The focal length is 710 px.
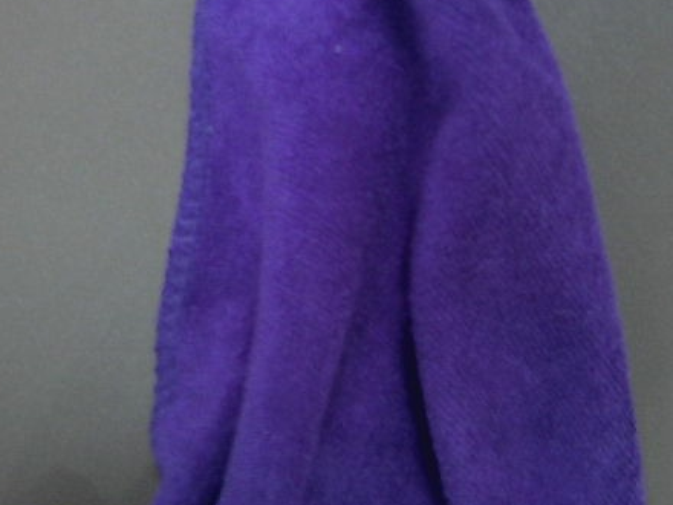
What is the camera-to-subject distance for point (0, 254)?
0.159m

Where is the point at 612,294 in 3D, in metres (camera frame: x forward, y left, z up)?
(0.138, -0.055, -0.008)

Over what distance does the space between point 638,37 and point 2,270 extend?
0.147m

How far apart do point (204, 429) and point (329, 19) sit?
0.277 feet

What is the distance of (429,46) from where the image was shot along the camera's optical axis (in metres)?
0.136

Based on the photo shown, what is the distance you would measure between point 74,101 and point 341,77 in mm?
61

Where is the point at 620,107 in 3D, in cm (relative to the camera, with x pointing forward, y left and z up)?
(15.0, -6.1, 3.1)

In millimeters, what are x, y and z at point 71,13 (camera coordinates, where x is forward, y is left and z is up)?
(155, 57, 51)

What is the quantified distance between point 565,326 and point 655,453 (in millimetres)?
44

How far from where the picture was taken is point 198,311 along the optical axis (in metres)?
0.147

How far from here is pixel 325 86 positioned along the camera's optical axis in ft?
0.448

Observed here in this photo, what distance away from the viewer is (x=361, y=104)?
137 mm

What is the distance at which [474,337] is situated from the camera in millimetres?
138

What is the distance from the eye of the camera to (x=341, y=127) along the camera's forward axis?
5.38 inches

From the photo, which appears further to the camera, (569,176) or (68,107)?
(68,107)

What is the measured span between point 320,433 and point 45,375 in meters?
0.064

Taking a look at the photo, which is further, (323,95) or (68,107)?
(68,107)

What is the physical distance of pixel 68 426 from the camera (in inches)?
6.26

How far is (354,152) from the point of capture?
0.137 metres

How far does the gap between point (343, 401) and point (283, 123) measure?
0.057 meters
